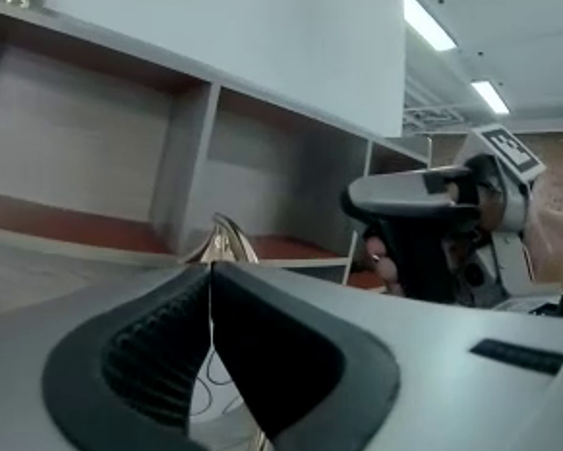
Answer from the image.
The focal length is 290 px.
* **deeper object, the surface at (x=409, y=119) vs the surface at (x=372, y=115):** the surface at (x=409, y=119)
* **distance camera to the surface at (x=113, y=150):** 355 mm
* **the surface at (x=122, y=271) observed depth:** 411 mm
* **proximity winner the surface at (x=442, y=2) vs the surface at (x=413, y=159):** the surface at (x=413, y=159)
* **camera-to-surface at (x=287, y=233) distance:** 603 mm
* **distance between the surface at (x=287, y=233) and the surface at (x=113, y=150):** 366 mm
